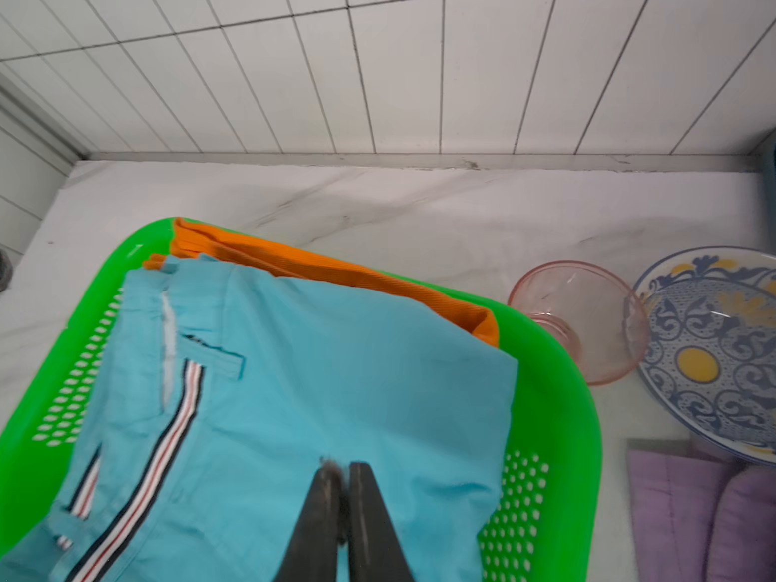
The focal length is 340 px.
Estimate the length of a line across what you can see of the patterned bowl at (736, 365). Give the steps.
Actual span ≈ 11.9 cm
Opposite edges: (734, 247), (734, 453)
Apparent span = 453 - 247 = 206 px
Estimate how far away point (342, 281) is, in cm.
21.6
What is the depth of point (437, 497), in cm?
17.0
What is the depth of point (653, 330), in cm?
24.4
